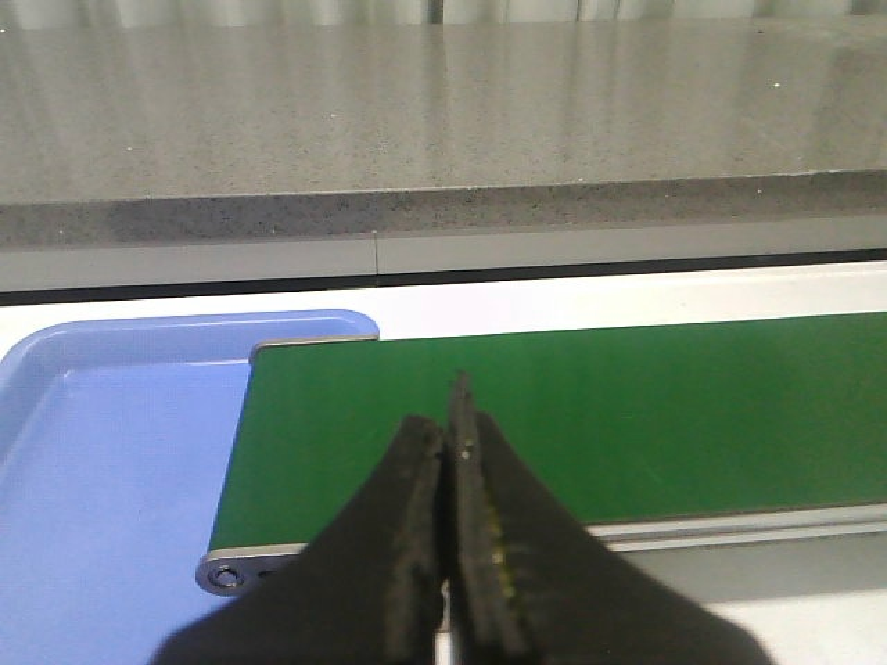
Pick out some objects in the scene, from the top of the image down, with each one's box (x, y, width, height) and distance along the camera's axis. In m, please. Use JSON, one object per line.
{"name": "blue plastic tray", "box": [0, 310, 377, 355], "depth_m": 0.456}
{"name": "green board", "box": [209, 313, 678, 237], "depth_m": 0.372}

